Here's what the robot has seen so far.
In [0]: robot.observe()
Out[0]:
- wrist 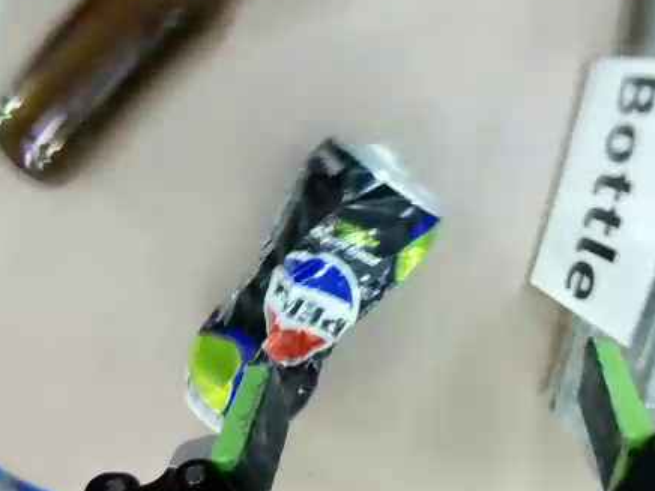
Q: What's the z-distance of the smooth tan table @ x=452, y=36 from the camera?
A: Approximately 9.2 inches.
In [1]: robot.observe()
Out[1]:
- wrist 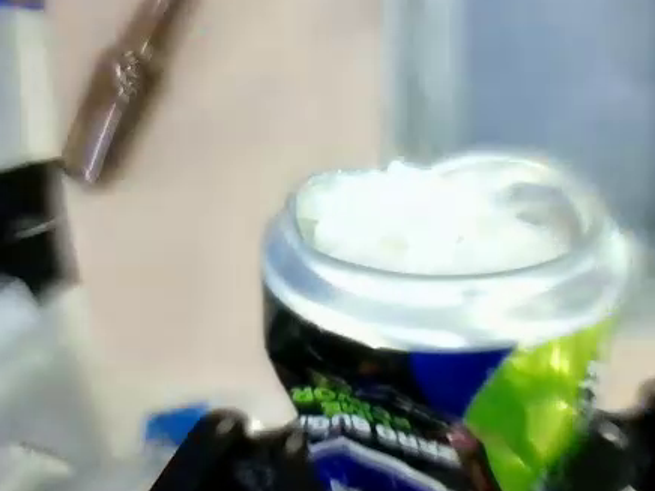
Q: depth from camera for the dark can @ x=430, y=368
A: Approximately 3.4 inches.
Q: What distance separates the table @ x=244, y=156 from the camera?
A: Approximately 15.9 inches.
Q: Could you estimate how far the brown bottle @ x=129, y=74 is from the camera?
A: Approximately 15.6 inches.
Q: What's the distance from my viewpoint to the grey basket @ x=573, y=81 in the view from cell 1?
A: Approximately 12.7 inches.
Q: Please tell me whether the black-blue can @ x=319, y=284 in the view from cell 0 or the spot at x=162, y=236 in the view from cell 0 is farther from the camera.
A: The spot at x=162, y=236 in the view from cell 0.
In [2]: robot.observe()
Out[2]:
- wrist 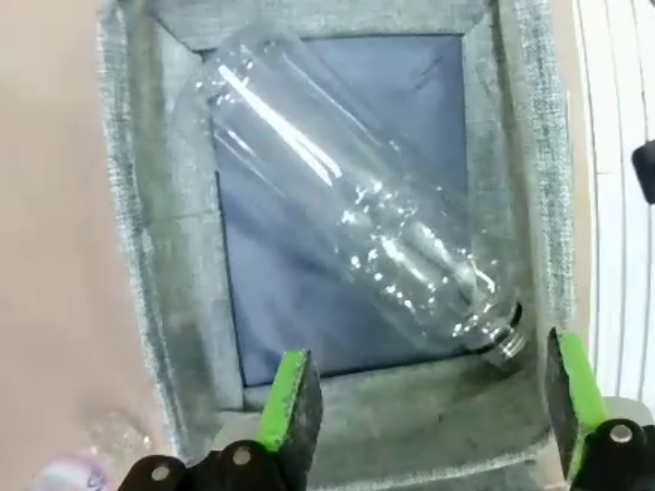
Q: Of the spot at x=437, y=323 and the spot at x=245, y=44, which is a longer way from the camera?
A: The spot at x=437, y=323.
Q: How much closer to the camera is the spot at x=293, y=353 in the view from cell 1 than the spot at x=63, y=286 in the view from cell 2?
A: 9.9 inches.
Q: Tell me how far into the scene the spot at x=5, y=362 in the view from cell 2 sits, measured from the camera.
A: Approximately 14.3 inches.
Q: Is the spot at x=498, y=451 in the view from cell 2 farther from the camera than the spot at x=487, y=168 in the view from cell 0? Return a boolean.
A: True
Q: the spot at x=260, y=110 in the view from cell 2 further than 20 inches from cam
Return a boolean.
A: False
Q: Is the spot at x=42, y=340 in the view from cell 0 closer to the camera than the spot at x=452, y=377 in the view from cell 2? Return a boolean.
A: True
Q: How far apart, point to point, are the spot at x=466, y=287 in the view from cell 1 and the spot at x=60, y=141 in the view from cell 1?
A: Approximately 17.4 inches.
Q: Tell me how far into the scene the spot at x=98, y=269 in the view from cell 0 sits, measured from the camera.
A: Approximately 10.1 inches.
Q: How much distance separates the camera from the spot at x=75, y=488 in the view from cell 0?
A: Approximately 11.2 inches.
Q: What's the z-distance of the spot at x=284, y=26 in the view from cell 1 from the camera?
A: Approximately 14.4 inches.
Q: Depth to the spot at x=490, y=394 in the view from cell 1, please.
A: Approximately 3.4 inches.
